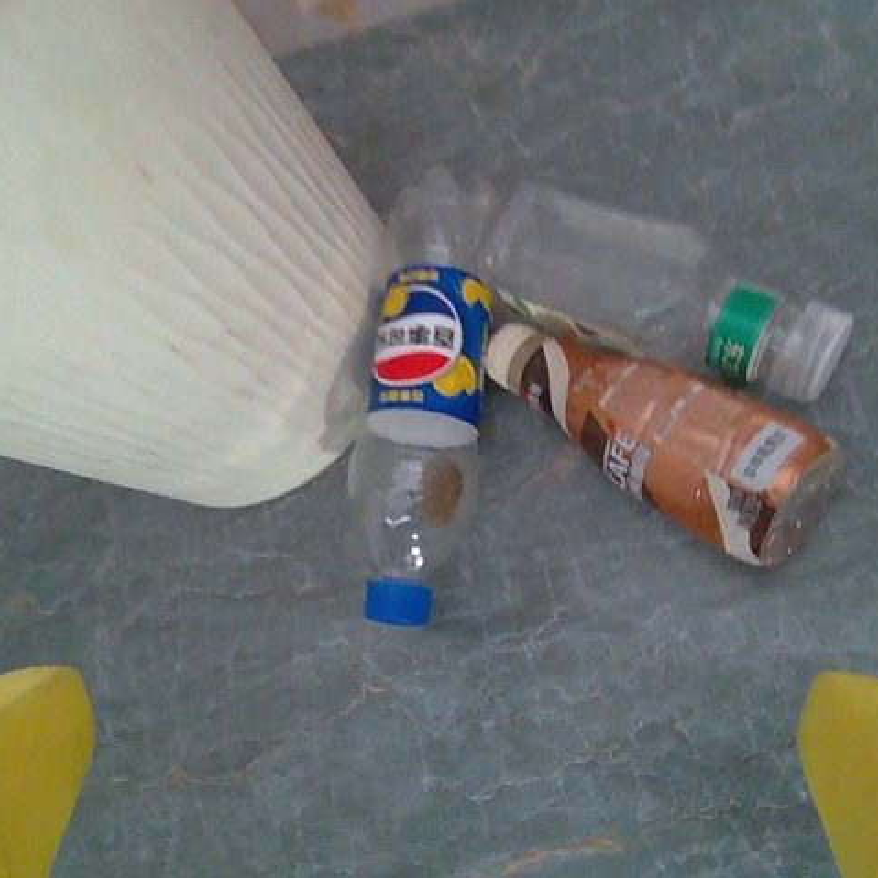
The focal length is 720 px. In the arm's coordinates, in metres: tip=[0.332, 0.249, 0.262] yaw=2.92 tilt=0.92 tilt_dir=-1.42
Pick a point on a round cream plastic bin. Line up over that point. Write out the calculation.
Round cream plastic bin: pixel (87, 237)
Where the gripper would land: (692, 715)
Offset right in the image ≈ -0.145 m
Offset up in the image ≈ 0.144 m
Image right, in the arm's axes = (cos(yaw), sin(yaw)) = (cos(2.92), sin(2.92)) = (-0.976, 0.220)
Image up, in the arm's axes = (-sin(yaw), cos(yaw)) = (-0.220, -0.976)
Move = offset right × image right + offset up × image up = -0.145 × (-0.976, 0.220) + 0.144 × (-0.220, -0.976) = (0.110, -0.172) m
Target = tip + move = (0.332, 0.249) + (0.110, -0.172) = (0.442, 0.077) m
Distance to move = √(0.110² + (-0.172)²) = 0.204 m
Lined up already (within 0.02 m)? 0.204 ≥ 0.02, so no
